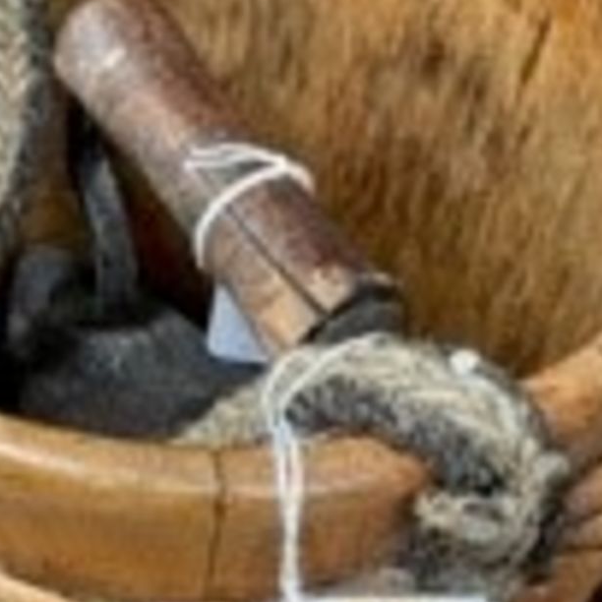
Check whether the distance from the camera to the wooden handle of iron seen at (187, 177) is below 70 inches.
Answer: yes
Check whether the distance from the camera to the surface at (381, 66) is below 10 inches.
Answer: no
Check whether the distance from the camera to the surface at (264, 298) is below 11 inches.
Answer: no
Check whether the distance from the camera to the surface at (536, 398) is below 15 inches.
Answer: no
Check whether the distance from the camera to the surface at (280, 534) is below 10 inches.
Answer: no
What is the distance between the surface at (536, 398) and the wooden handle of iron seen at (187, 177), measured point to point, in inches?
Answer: 4.9 inches
